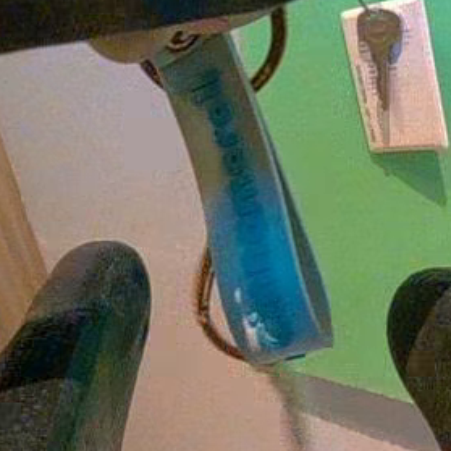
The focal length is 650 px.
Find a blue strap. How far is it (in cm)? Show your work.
Position in the image: (269, 278)
Opposite edges: (190, 48), (293, 356)
Size in pixels = √((293 - 190)² + (356 - 48)²) = 325 px
Actual size ≈ 5.1 cm
Distance = focal length × actual size / size in pixels = 650 × 5.1 / 325 = 10.2 cm
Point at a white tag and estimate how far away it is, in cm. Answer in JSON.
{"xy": [416, 122], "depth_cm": 34.3}
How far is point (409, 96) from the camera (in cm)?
33.9
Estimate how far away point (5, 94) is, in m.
0.560
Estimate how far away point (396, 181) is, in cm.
37.4
